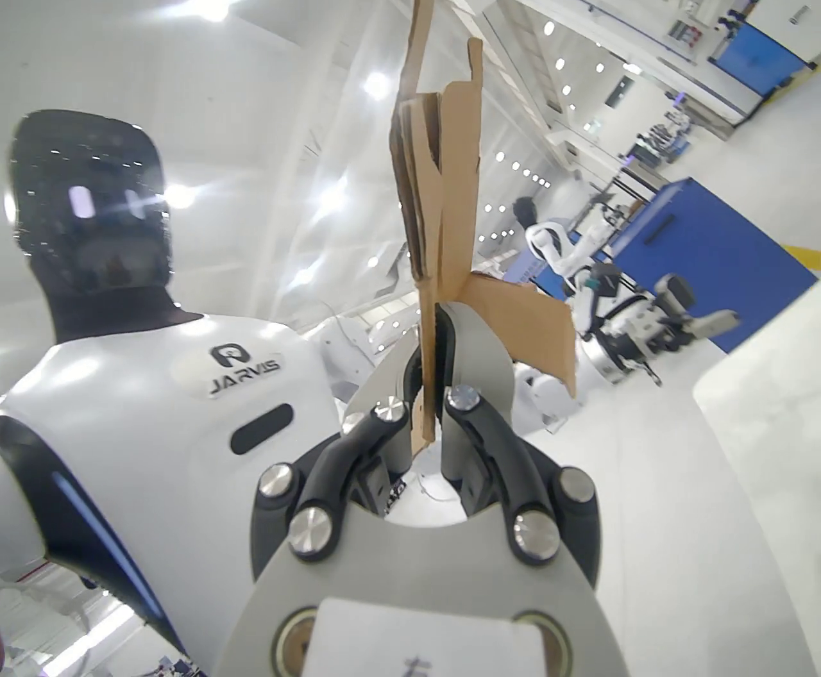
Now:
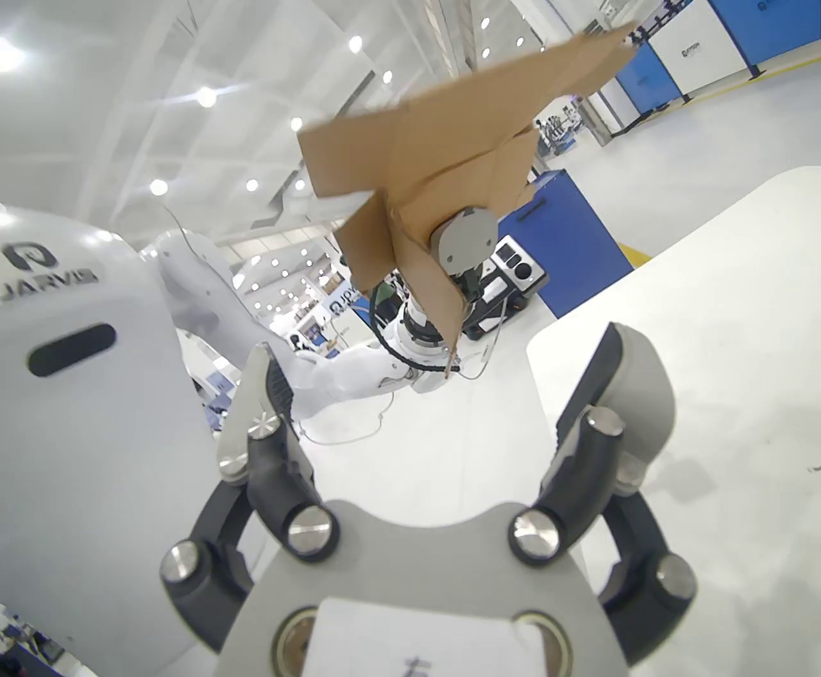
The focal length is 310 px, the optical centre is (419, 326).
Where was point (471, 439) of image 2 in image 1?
[632, 505]
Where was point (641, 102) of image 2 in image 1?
[759, 83]
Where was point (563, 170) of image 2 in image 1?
[689, 179]
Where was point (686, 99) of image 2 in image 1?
[812, 66]
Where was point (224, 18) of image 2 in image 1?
[336, 138]
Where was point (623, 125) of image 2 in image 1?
[744, 112]
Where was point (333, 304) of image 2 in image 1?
hidden
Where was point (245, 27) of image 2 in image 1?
[352, 140]
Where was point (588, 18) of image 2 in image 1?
[669, 22]
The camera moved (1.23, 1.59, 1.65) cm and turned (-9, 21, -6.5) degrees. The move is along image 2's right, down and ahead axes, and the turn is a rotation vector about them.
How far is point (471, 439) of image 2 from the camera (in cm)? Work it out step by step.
Match in image 1: (632, 505)
Lens distortion: small
With the camera's turn undone = (632, 505) rotated by (9, -21, 6.5) degrees = (471, 438)
Shift in y = 438 − 439 = -1 px, too small to triangulate
Depth by eye ≈ 169.6 cm
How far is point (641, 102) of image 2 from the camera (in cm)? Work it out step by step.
Match in image 1: (759, 83)
Lens distortion: too large to triangulate
Depth by eye ≈ 484.9 cm
